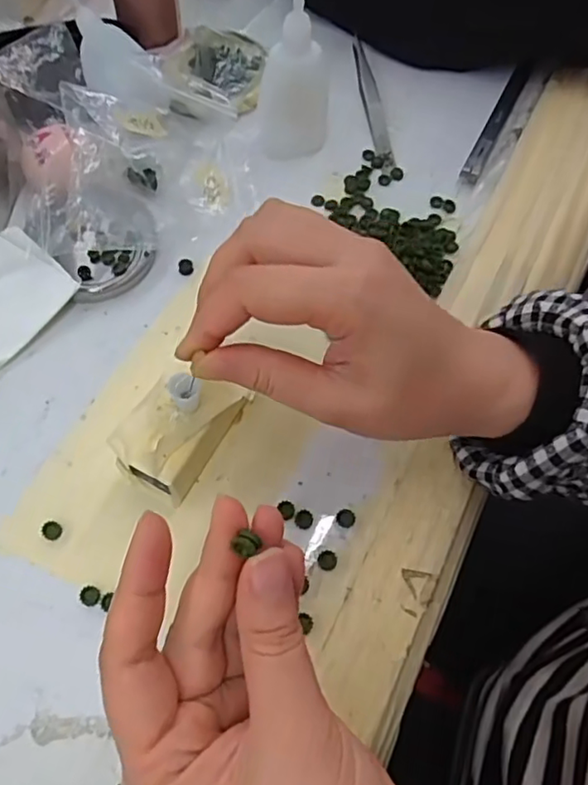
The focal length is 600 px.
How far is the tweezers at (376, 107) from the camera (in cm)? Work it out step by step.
Edge pixels: (356, 39), (390, 175)
True span across the view ≈ 9.6 cm
Span in the image = √((390 - 356)² + (175 - 39)²) = 140 px
Distance = focal length × true span / span in the image = 600 × 9.6 / 140 = 41.1 cm
